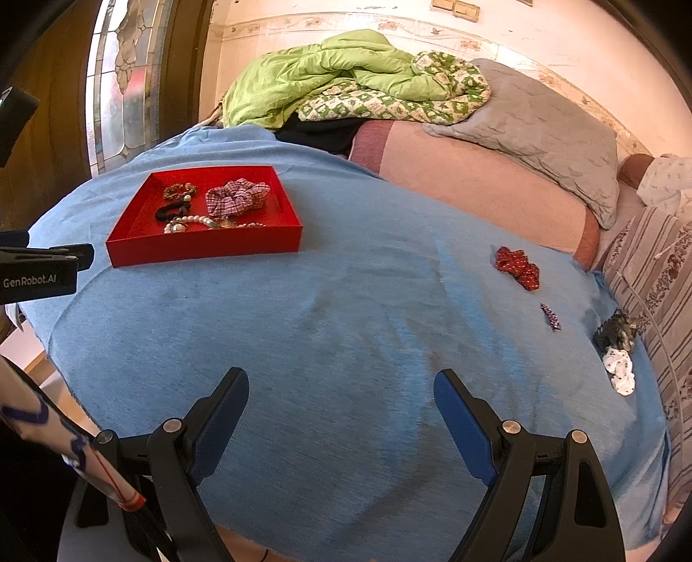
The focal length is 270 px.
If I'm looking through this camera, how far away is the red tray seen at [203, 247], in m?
0.263 metres
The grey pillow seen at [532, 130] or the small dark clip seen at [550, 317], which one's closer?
the small dark clip
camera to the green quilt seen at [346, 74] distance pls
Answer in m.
0.616 metres
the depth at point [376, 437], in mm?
165 millimetres
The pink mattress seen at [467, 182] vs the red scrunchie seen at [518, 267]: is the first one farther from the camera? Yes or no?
yes
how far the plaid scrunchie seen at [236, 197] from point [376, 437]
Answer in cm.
34.4 centimetres
